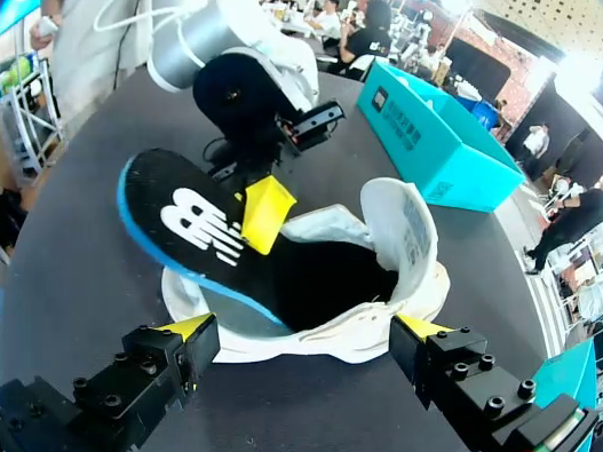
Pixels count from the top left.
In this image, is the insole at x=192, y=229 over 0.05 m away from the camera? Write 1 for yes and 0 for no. 1
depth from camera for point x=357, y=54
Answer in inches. roughly 52.6 in
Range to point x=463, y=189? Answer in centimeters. roughly 37.7 cm
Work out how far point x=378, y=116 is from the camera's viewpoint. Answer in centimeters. roughly 49.2 cm
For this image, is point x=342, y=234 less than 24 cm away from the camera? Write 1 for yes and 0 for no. 1
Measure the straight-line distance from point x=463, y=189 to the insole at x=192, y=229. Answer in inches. roughly 18.0 in
